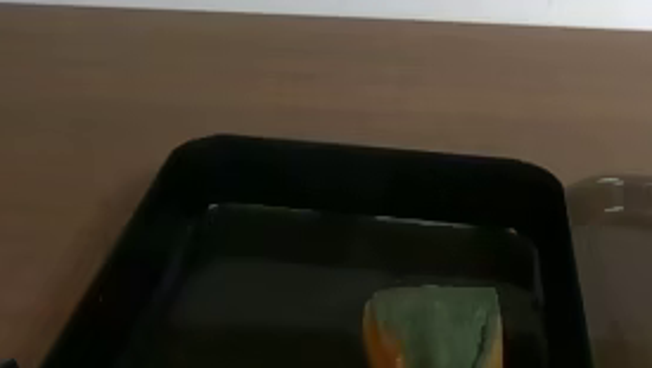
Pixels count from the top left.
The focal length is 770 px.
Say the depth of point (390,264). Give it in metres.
about 0.367 metres

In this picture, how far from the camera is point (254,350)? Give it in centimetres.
about 32.8 centimetres

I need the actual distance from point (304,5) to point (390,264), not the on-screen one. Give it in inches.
about 12.3 inches

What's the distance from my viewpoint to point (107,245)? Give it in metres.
about 0.386 metres

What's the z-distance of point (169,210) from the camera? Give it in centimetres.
about 37.2 centimetres

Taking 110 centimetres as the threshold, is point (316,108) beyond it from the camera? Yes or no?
no

